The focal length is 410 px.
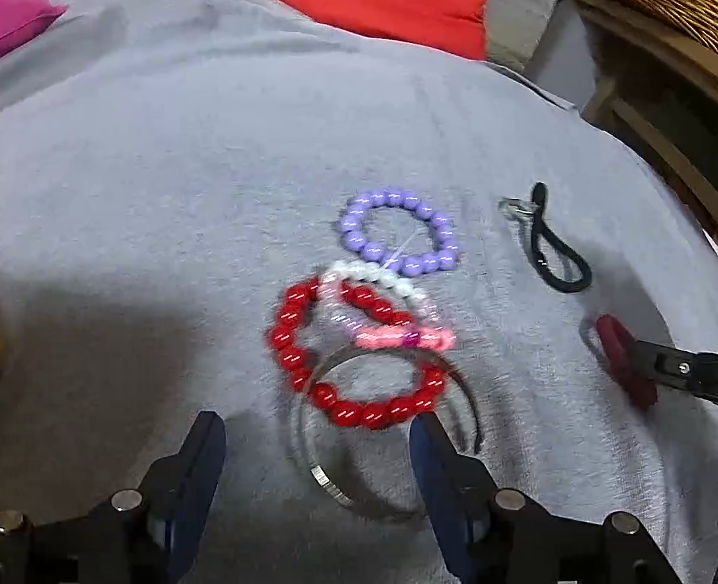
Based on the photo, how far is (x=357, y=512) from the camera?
113mm

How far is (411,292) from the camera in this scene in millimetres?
174

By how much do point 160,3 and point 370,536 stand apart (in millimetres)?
503

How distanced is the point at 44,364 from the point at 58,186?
0.109m

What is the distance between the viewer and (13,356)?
0.110m

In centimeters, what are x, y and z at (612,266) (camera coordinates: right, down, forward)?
(17.6, -2.0, 24.8)

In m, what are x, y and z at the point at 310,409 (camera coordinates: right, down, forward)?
(-0.016, 0.039, 0.133)

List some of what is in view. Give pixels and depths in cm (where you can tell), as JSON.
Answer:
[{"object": "silver bangle", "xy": [369, 459]}, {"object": "red bead bracelet", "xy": [349, 351]}, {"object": "grey cloth", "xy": [154, 230], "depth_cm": 16.7}]

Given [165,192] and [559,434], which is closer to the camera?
[559,434]

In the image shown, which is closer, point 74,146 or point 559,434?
point 559,434

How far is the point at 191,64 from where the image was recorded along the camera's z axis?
0.294 m

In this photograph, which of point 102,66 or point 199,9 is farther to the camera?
point 199,9

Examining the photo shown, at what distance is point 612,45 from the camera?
0.760 metres

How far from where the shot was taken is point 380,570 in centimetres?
10.3

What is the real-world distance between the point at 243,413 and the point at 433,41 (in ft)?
2.297

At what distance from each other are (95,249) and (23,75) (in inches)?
9.68

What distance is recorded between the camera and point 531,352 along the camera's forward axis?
0.568 feet

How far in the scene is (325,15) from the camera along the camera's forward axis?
0.562 m
